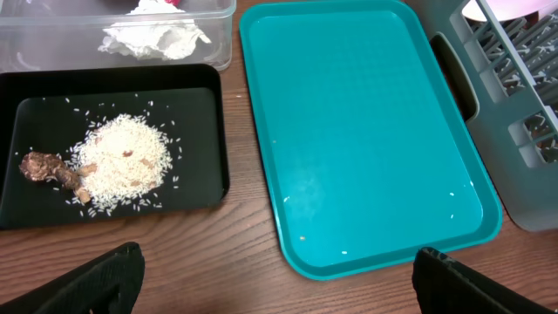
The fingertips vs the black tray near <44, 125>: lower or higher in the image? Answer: lower
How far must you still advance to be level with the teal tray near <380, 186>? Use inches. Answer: 9.9 inches
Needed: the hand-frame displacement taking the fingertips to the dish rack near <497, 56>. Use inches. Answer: right: 11.6 inches / up: 1.1 inches / forward: 13.1 inches
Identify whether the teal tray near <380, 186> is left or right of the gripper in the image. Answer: right
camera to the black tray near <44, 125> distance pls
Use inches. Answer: 13.8 inches
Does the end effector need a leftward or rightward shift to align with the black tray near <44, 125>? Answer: left
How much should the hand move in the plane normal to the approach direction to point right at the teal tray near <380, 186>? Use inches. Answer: right: 5.3 inches / down: 5.1 inches
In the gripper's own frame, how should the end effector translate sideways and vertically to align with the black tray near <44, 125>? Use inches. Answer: left: 11.6 inches / down: 1.8 inches
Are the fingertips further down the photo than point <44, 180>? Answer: yes
